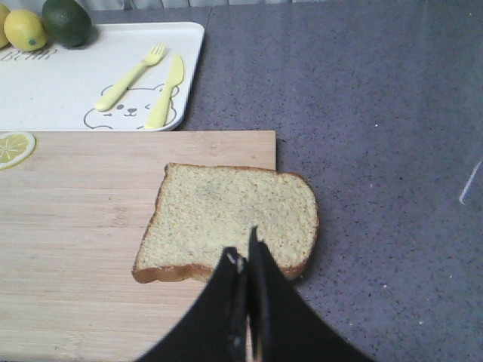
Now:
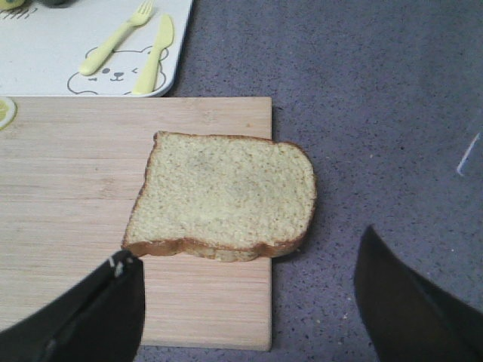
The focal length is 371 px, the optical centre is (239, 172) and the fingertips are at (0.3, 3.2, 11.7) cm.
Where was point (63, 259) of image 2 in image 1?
[75, 284]
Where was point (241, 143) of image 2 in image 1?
[247, 174]
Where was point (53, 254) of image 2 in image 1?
[66, 280]
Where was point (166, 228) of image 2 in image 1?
[175, 255]
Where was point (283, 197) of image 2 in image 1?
[286, 225]
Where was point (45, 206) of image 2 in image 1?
[60, 234]
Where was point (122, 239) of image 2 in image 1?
[133, 265]
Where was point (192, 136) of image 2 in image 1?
[200, 167]
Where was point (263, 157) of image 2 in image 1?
[268, 187]
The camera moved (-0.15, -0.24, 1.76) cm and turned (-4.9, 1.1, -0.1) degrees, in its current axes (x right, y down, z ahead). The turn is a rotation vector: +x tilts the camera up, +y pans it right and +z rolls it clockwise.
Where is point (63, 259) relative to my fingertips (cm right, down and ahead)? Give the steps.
In image 1: (75, 284)
Lens distortion: small
Corrected for the turn = (75, 284) rotated by (4.9, -1.1, 0.1) degrees = (70, 251)
Parallax in y = 251 - 259 = -8 px, too small to triangulate
Depth by eye ~ 28.5 cm
Right of the camera ~ -13.3 cm
Down from the camera ~ 6.6 cm
From the fingertips = (right, down, depth) - fingertips = (-13.3, 6.6, 28.5) - (0.3, 3.2, 11.7) = (-13.6, 3.4, 16.8) cm
If I closed now, would that point be between the fingertips? no
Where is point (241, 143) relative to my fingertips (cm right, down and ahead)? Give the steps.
In image 1: (247, 174)
Lens distortion: small
Corrected for the turn = (247, 174) rotated by (4.9, -1.1, 0.1) degrees = (240, 142)
Parallax in x = 240 - 241 = -1 px, too small to triangulate
Depth by eye ~ 32.1 cm
Right of the camera = (x - centre x) * depth / focal length = (241 - 239) * 32.1 / 371 = 0.2 cm
Down from the camera = (y - centre y) * depth / focal length = (143 - 172) * 32.1 / 371 = -2.5 cm
From the fingertips = (right, down, depth) - fingertips = (0.2, -2.5, 32.1) - (0.3, 3.2, 11.7) = (-0.1, -5.7, 20.4) cm
If I closed now, would that point be between the fingertips? no
